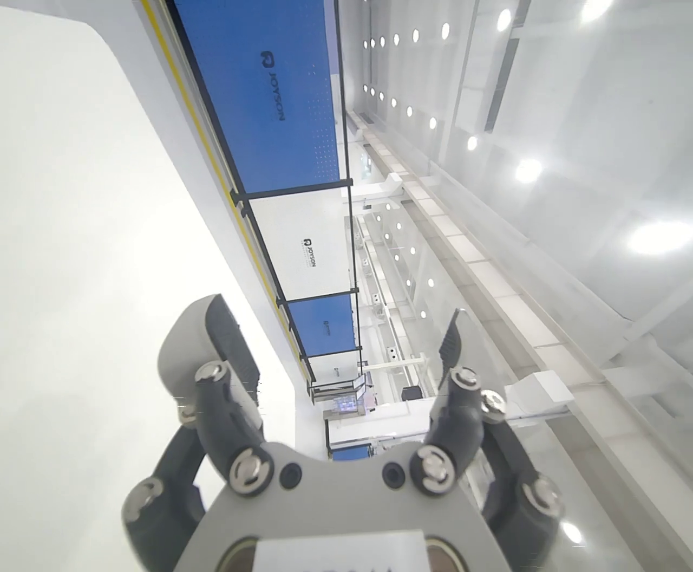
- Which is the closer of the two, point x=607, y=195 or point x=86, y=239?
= point x=86, y=239
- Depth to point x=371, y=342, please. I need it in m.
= 6.22
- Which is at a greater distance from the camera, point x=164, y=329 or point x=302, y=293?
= point x=302, y=293
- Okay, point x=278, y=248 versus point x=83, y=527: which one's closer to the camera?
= point x=83, y=527
